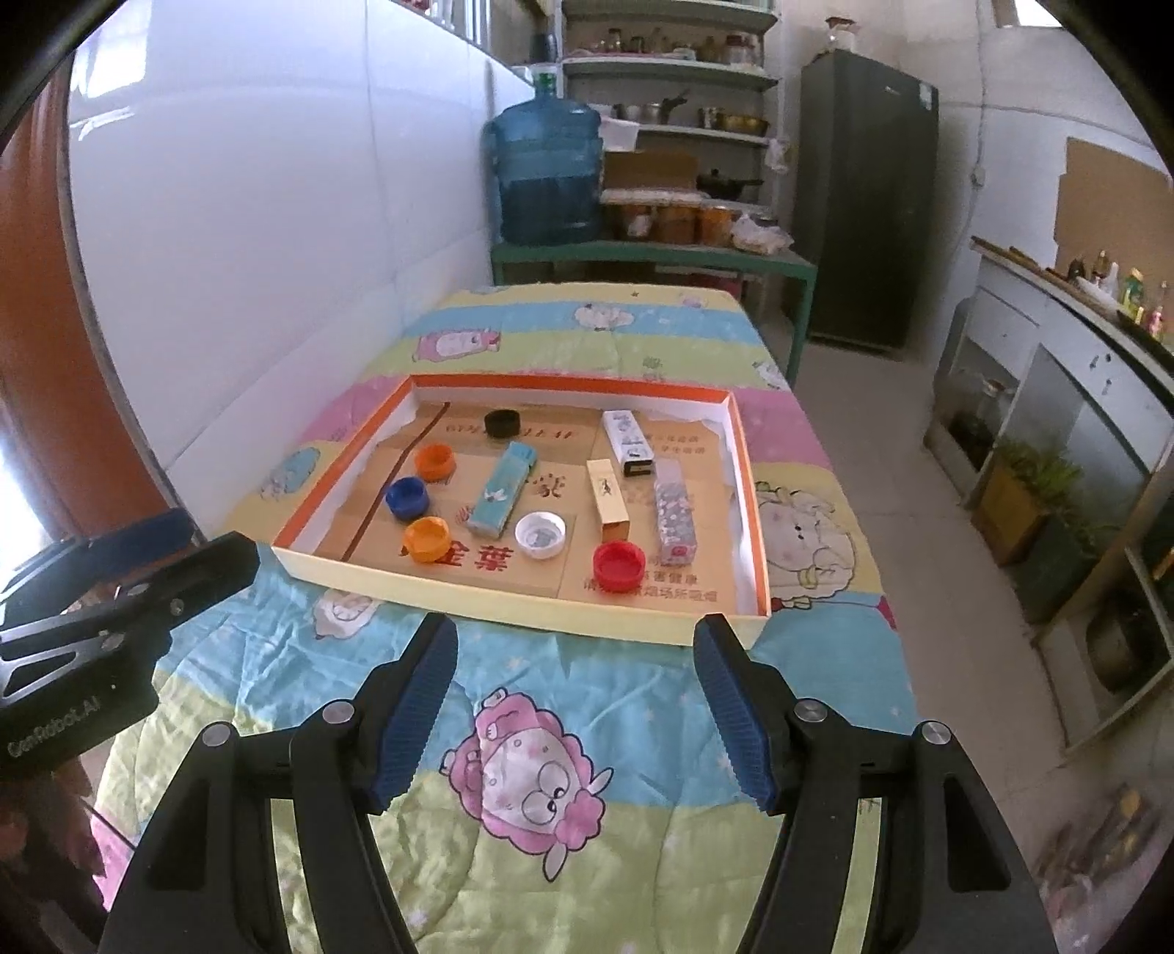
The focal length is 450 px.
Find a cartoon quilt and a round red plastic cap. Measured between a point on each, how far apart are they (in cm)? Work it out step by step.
Cartoon quilt: at (577, 809), depth ≈ 16.9 cm
Round red plastic cap: at (617, 561), depth ≈ 26.8 cm
Gap across the image ≈ 10.5 cm
Depth gap = 26.8 - 16.9 = 9.9 cm
Total distance = sqrt(gap across the image^2 + depth gap^2) = sqrt(10.5^2 + 9.9^2) = 14.4 cm
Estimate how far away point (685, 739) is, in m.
0.192
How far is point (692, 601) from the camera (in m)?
0.252
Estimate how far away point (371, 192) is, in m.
0.456
